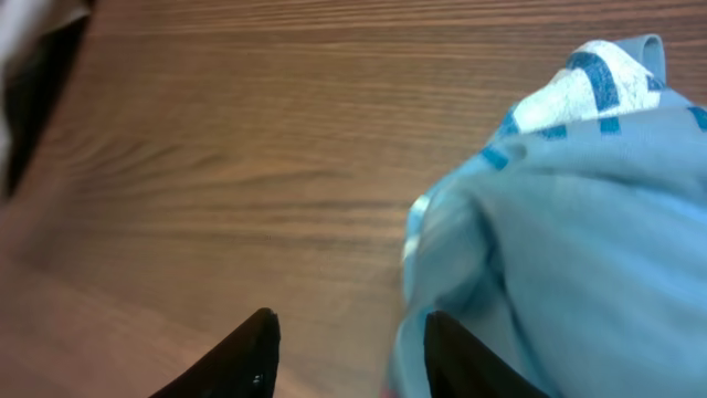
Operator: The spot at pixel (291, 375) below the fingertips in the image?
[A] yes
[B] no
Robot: A
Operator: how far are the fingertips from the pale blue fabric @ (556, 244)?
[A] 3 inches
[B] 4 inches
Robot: A
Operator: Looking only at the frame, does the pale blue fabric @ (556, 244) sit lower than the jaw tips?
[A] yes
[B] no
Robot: B
